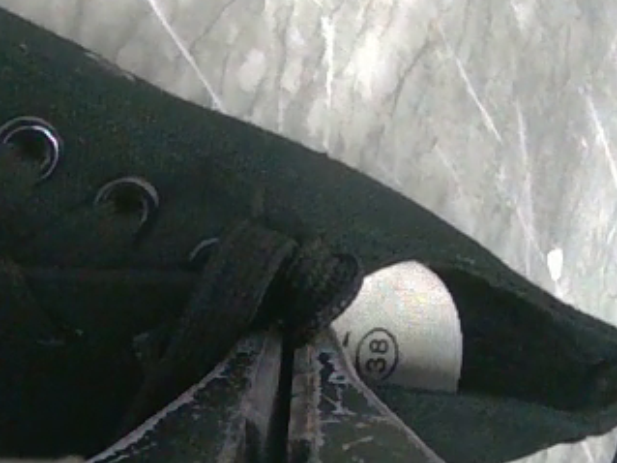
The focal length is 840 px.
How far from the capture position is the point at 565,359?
0.184 m

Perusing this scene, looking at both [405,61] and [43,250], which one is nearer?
[43,250]

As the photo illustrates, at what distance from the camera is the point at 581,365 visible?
0.605ft

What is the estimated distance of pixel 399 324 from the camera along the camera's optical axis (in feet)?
0.569

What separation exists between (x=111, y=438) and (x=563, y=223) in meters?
0.187

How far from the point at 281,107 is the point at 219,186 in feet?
0.238

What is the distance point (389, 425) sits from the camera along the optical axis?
0.092m

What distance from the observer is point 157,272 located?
0.419 feet

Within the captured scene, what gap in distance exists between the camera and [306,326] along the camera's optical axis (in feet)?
0.430

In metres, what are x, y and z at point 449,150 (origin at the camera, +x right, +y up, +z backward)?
(0.041, 0.023, -0.239)

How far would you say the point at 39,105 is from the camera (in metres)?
0.117

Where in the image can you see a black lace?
[256, 277]

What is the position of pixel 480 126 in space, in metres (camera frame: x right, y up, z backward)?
(0.051, 0.031, -0.248)

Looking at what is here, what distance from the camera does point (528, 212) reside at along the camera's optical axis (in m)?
0.265

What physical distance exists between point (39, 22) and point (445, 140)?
12.0cm

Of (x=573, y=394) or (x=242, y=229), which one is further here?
(x=573, y=394)

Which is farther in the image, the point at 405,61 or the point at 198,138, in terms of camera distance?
the point at 405,61
